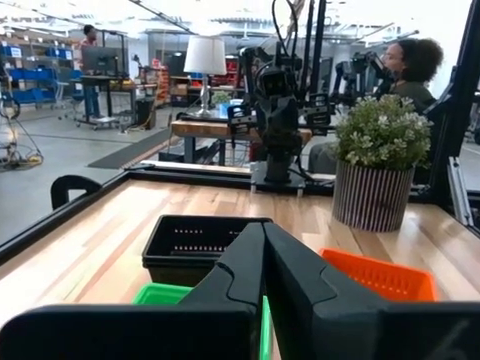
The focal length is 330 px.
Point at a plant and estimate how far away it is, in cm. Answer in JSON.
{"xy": [382, 130], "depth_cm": 53.5}
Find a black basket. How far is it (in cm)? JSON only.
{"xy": [189, 241], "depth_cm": 45.0}
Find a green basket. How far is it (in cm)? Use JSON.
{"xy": [158, 294], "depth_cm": 30.8}
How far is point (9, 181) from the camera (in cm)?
315.5
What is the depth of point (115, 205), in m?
0.641
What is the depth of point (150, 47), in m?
4.841
